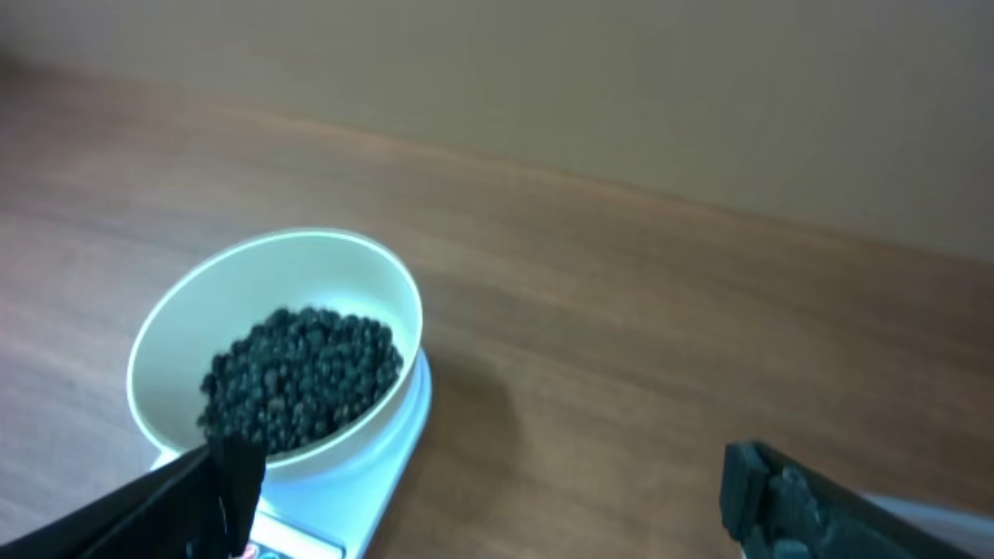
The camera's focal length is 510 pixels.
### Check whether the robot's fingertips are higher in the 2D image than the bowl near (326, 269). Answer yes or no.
No.

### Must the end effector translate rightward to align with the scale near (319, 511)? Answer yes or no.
no

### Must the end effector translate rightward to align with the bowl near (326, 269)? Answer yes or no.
no

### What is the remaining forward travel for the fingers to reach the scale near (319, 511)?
About 14.5 centimeters along the axis.

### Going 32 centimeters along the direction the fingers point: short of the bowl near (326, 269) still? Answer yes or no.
no

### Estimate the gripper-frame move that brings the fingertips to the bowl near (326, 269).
Move 12.0 centimeters left, 7.2 centimeters down and 25.7 centimeters forward.

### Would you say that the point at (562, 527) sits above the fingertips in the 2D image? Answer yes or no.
No.

